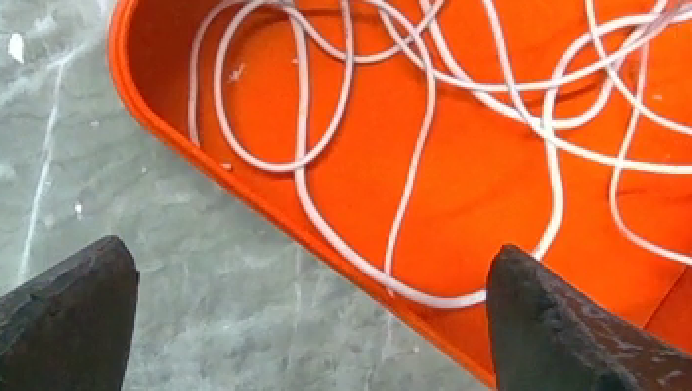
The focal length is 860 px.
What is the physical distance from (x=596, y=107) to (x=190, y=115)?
0.120 meters

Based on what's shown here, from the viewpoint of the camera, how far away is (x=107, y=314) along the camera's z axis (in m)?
0.132

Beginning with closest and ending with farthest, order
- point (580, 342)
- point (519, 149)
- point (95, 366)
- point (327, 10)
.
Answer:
point (580, 342) → point (95, 366) → point (327, 10) → point (519, 149)

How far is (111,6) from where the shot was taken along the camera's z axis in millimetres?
221

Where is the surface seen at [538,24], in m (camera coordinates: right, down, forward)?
(0.057, -0.051, 0.250)

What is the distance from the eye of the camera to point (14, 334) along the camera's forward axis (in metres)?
0.098

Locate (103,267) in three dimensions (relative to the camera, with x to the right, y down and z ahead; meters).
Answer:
(-0.036, 0.011, 0.128)

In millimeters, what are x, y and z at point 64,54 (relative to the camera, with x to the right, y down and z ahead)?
(-73, -37, 220)

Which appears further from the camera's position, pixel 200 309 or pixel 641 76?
pixel 641 76

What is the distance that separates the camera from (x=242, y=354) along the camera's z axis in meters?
0.244

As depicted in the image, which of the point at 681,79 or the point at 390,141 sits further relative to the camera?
the point at 681,79

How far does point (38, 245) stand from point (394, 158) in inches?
3.93

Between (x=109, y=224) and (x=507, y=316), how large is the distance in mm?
132

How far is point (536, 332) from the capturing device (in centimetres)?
11.2

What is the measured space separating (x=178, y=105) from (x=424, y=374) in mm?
108

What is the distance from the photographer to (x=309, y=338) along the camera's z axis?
24.8cm

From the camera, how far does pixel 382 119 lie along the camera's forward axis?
9.53 inches

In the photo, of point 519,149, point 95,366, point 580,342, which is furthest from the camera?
point 519,149

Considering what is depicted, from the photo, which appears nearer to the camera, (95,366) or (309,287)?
(95,366)

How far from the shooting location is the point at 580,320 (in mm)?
104

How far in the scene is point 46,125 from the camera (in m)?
0.222

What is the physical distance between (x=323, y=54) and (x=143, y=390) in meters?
0.105
